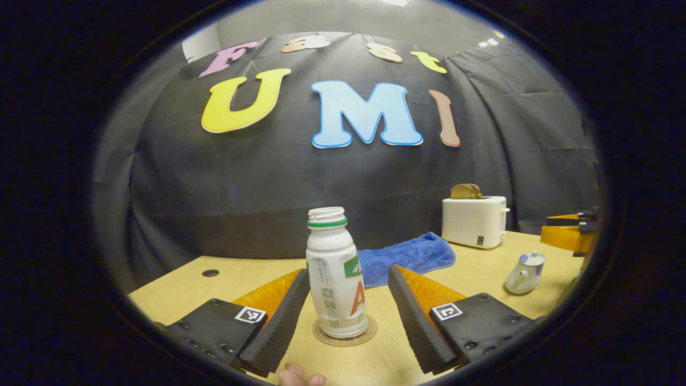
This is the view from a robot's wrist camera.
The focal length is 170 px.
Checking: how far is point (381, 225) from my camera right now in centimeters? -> 56.1 centimetres
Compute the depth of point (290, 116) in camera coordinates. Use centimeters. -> 47.2 centimetres
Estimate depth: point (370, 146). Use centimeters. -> 53.2 centimetres
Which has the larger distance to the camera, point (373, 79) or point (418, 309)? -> point (373, 79)
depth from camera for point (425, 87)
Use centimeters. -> 58.6 centimetres
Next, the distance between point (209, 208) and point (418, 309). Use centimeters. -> 60.8 centimetres
